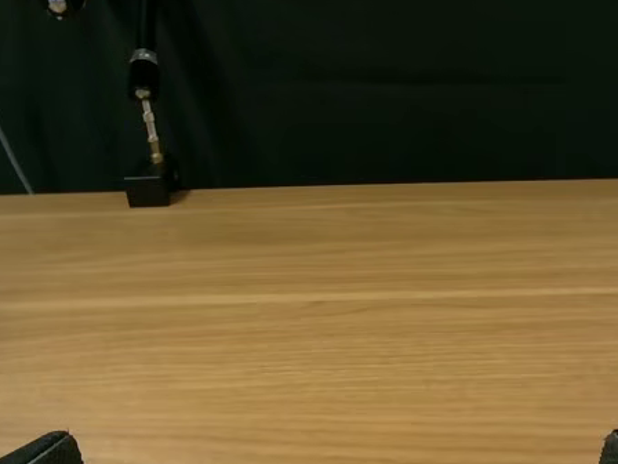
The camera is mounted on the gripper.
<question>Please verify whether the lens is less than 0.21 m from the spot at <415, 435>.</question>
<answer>No</answer>
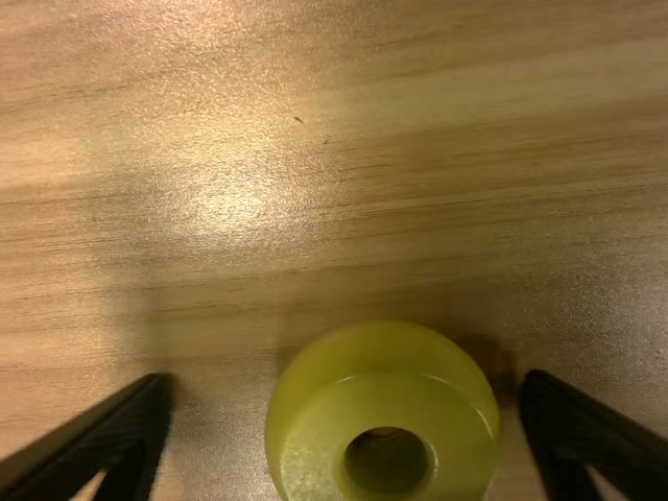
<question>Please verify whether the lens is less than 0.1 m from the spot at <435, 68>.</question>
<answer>Yes</answer>
